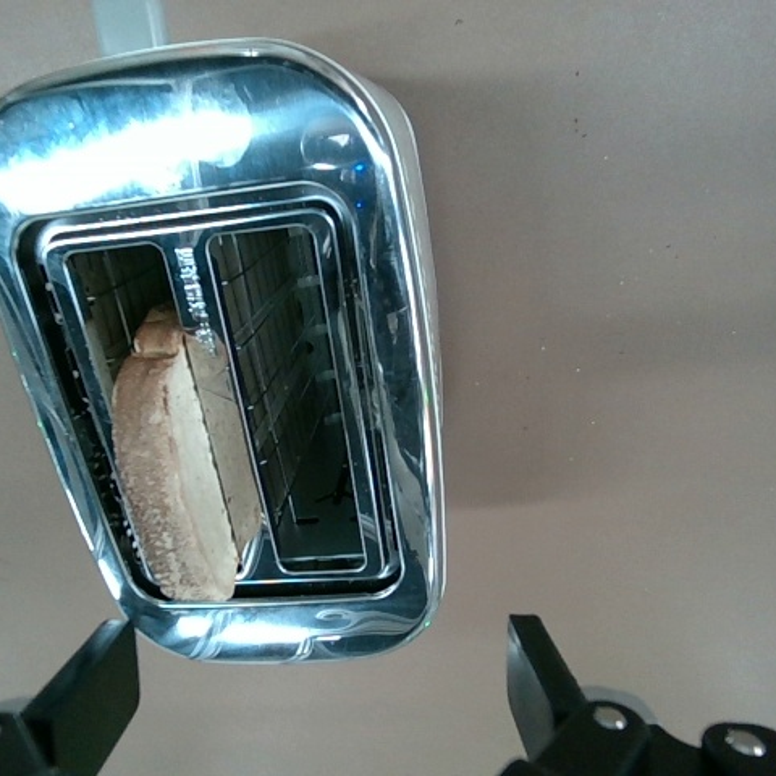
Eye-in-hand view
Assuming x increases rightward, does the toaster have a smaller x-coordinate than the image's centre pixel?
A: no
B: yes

B

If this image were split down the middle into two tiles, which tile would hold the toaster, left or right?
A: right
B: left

B

